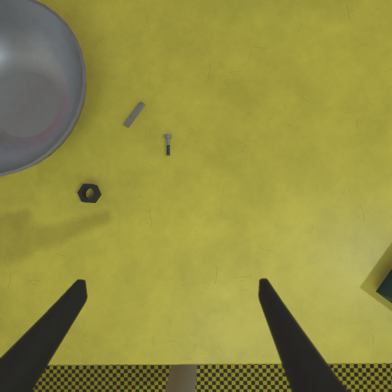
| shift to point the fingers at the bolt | 1.9 cm left; 4.5 cm up. |
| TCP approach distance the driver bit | 21.3 cm. |
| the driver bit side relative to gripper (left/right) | Left. |
